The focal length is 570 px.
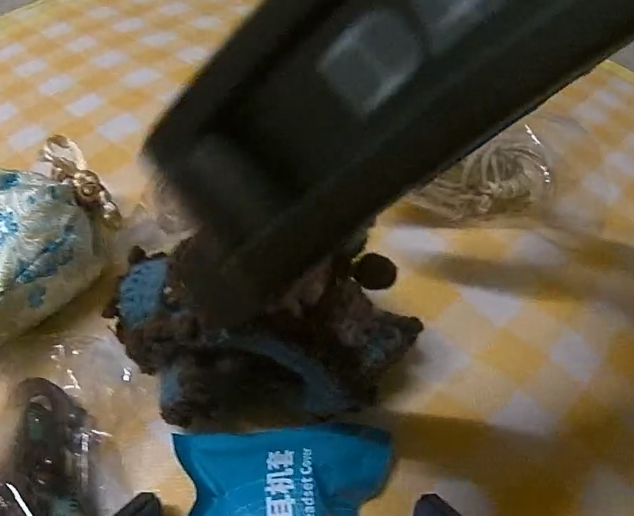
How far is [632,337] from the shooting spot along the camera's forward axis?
0.695ft

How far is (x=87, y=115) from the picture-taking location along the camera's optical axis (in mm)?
292

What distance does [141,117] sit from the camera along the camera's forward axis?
29.1cm

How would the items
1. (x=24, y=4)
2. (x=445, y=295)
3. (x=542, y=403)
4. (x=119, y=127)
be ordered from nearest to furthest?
1. (x=542, y=403)
2. (x=445, y=295)
3. (x=119, y=127)
4. (x=24, y=4)

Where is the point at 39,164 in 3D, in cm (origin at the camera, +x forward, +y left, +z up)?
(26.3, 13.8, 5.3)

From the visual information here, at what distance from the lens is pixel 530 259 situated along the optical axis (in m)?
0.235

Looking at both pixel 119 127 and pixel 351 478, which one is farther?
pixel 119 127

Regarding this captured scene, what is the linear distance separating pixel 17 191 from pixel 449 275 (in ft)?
0.548

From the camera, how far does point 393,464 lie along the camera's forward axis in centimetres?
16.8

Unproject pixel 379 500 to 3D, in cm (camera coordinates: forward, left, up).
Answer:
(15.9, -1.9, -7.2)

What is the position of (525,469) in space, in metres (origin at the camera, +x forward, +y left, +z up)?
(0.169, -0.070, -0.067)

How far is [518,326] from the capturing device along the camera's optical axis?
0.688 ft

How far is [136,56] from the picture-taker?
0.339 metres

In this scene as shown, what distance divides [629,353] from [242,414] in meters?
0.156

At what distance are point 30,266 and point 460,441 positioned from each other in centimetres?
15.3

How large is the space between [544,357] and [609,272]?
6.7 centimetres

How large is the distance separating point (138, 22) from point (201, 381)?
319mm

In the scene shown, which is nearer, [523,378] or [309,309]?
[309,309]

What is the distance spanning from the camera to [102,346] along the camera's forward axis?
0.627ft

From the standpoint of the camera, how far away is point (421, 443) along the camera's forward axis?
17.3 centimetres

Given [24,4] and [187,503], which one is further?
[24,4]

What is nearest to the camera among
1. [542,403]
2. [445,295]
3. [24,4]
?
[542,403]

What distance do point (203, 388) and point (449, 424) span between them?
82 mm
